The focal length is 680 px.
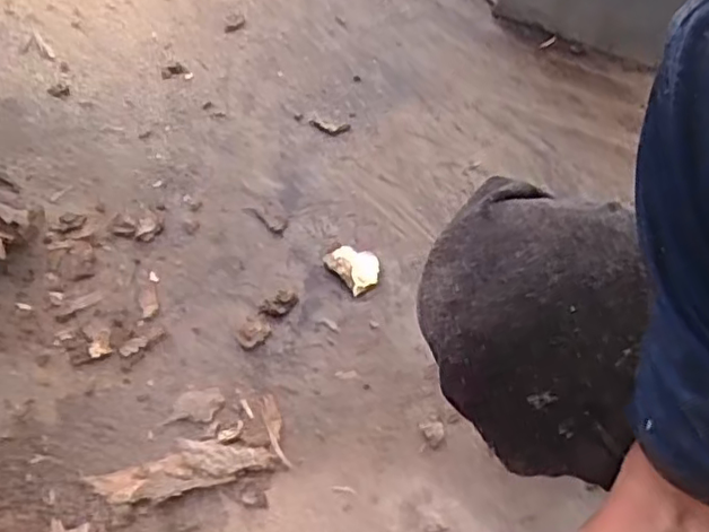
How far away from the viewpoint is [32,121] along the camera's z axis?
91.6 cm

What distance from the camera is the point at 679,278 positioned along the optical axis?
29.5 centimetres

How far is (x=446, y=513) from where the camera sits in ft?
2.16

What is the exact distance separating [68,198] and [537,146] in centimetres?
61.4

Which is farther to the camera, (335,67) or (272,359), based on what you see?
(335,67)

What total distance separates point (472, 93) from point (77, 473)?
2.336ft

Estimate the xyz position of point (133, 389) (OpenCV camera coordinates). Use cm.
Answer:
(-23.4, 13.0, 72.0)

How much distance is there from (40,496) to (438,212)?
539 mm

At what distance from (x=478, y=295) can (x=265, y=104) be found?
663 mm

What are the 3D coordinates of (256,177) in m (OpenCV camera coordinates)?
(-0.126, -0.113, 0.877)

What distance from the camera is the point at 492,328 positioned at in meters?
0.35

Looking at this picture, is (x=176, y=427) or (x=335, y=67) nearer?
(x=176, y=427)

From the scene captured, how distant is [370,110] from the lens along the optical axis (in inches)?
37.43

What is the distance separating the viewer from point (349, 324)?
765 millimetres

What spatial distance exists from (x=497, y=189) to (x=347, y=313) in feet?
1.29

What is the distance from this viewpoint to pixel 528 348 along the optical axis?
1.147 ft

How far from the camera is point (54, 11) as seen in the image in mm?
1026

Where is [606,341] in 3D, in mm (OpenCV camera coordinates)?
(130, 39, 351)

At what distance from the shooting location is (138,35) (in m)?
1.00

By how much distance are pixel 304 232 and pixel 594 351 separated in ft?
1.71

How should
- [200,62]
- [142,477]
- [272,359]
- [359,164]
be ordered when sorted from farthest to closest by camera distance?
[200,62]
[359,164]
[272,359]
[142,477]

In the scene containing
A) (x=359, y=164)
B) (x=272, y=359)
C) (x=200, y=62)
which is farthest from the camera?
(x=200, y=62)

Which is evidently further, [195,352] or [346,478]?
[195,352]
